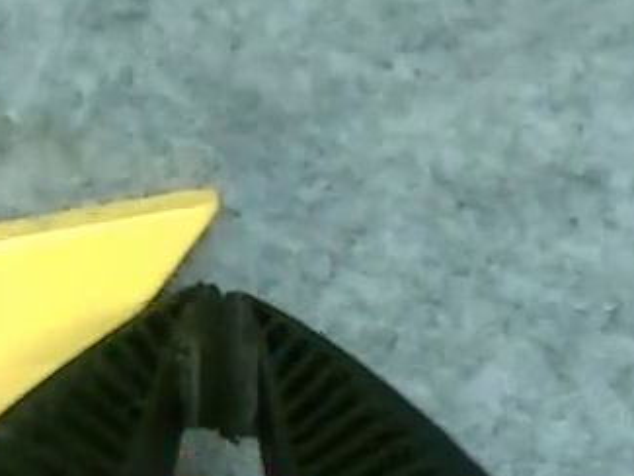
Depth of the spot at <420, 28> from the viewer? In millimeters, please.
111 millimeters

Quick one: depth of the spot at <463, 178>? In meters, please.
0.119 meters

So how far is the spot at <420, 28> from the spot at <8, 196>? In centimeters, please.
6.0 centimeters

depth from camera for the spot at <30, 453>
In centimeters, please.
9.1 centimeters

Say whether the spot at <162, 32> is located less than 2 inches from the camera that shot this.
Nope

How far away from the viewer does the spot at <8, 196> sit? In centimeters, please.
11.8 centimeters

